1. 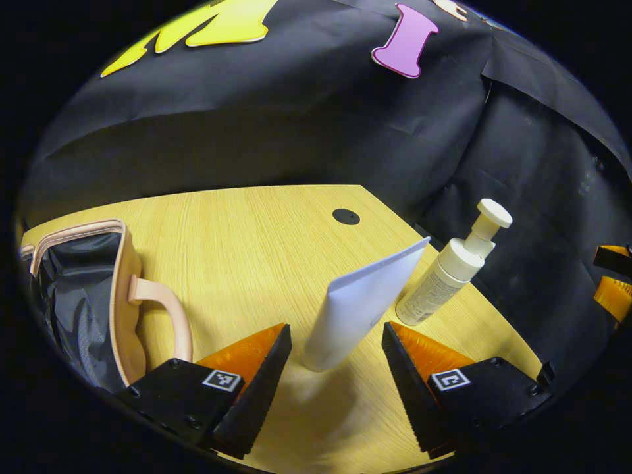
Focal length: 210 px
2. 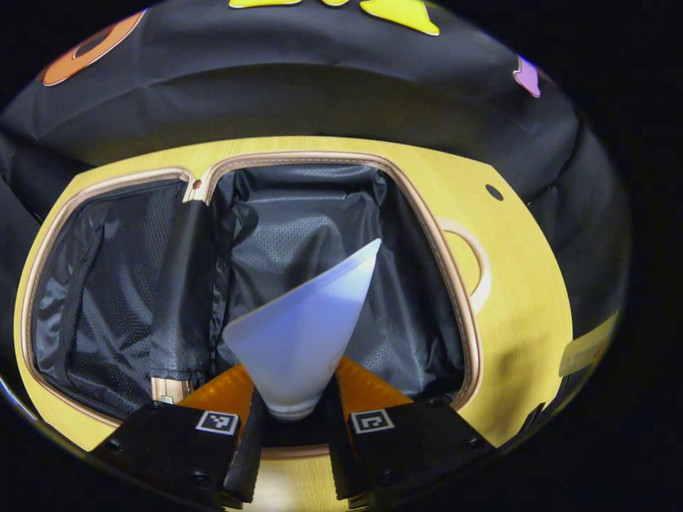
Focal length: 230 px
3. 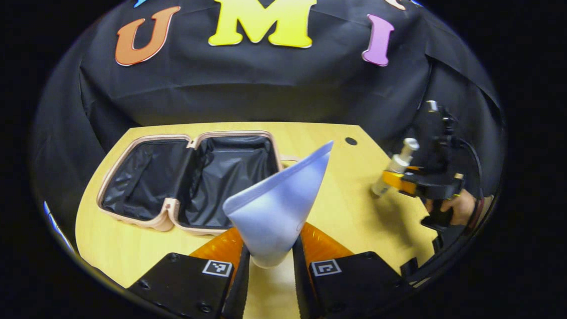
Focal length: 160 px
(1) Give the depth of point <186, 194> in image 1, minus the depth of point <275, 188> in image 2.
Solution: 3.4in
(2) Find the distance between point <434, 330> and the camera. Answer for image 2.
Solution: 6.8in
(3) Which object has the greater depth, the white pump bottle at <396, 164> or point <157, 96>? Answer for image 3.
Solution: Point <157, 96>
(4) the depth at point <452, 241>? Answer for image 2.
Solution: 12.1in
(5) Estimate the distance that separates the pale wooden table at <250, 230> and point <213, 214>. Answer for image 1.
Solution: 3.0in
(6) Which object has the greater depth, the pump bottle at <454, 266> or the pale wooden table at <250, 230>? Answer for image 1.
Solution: The pale wooden table
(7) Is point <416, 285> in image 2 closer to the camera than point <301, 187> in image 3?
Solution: No
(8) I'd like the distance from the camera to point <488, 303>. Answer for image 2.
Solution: 10.5in
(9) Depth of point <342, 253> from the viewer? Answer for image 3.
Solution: 3.2in
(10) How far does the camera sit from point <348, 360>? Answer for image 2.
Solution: 5.0in
